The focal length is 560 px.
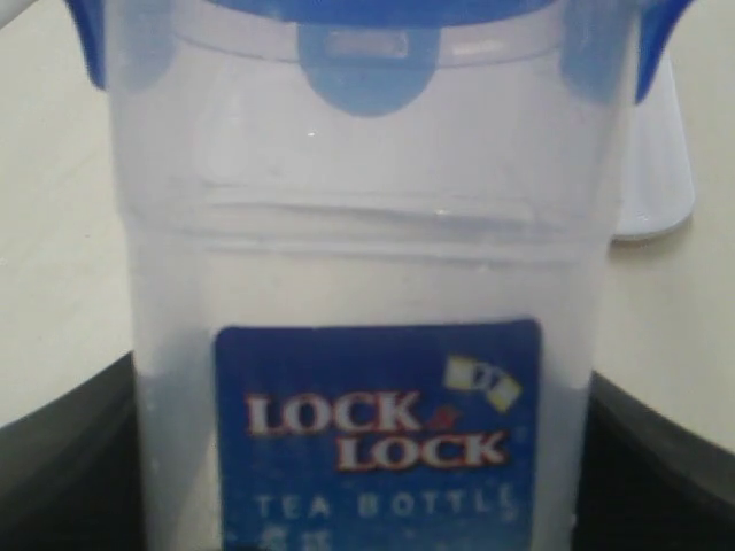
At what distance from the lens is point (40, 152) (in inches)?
12.86

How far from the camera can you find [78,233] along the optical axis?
0.276 meters

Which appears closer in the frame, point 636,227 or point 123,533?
point 123,533

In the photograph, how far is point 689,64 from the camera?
30.7cm

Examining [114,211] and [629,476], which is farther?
[114,211]

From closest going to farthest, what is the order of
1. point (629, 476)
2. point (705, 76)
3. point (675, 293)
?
point (629, 476), point (675, 293), point (705, 76)

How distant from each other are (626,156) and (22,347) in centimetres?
27.3

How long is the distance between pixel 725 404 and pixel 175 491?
0.555 feet

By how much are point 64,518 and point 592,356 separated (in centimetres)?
17.1

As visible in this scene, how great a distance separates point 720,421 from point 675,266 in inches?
2.49

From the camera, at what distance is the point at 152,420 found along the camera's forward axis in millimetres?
91

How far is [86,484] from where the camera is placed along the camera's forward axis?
69 mm

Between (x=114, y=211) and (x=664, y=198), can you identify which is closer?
(x=664, y=198)

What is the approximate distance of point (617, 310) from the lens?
0.687ft

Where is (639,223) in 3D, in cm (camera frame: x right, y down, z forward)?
(11.2, -1.1, 23.2)

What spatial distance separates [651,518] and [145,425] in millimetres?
71

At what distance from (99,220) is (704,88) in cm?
31.2

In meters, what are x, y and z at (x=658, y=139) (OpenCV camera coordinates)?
(0.137, -0.051, 0.266)

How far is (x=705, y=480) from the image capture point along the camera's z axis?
0.216 ft

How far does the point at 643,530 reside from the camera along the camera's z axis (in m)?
0.068

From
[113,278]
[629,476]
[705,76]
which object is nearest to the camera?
[629,476]

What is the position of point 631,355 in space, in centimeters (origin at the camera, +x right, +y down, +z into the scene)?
(9.2, 3.6, 19.7)

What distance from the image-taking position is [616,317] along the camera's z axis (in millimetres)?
208
